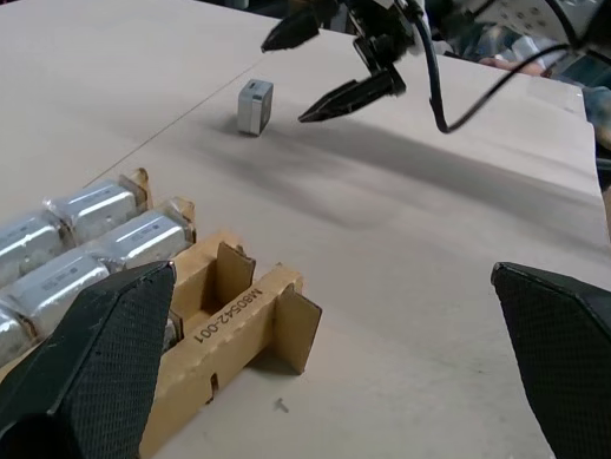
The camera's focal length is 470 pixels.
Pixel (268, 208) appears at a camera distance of 34.6 cm.
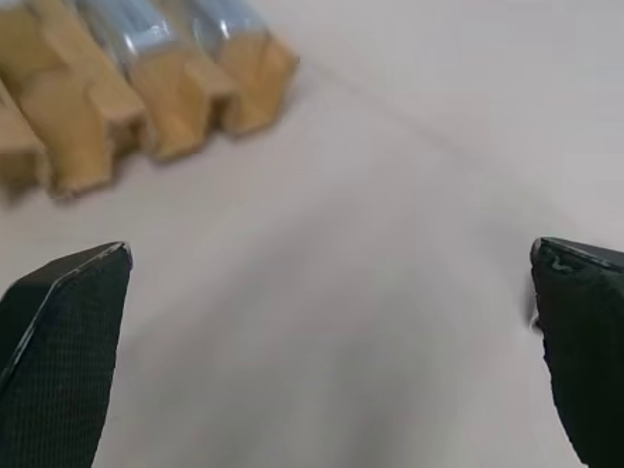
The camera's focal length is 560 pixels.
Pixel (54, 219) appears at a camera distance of 21.9 cm.
